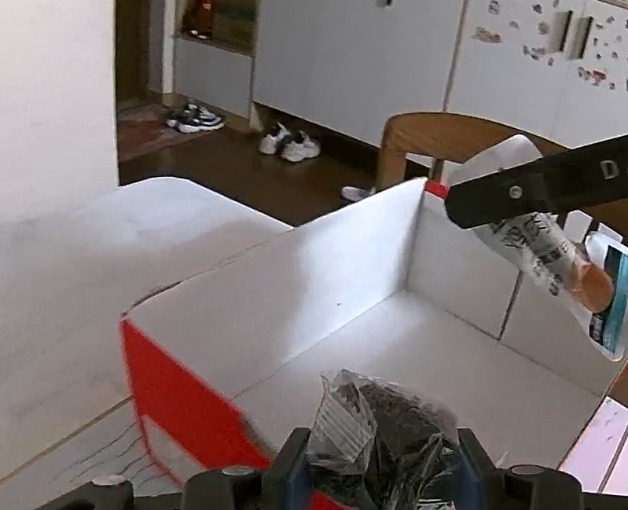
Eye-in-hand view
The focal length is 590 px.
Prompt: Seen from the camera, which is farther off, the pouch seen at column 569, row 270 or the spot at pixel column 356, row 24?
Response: the spot at pixel column 356, row 24

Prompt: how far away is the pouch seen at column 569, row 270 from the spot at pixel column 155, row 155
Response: 98.7 inches

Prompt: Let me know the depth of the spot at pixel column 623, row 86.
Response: 63.8 inches

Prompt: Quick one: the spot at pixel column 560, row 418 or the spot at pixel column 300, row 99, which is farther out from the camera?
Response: the spot at pixel column 300, row 99

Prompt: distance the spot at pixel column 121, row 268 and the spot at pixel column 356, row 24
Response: 75.8 inches

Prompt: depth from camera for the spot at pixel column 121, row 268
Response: 21.1 inches

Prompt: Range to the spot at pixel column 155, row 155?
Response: 101.3 inches

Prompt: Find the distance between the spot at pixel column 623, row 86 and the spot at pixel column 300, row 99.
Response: 54.1 inches

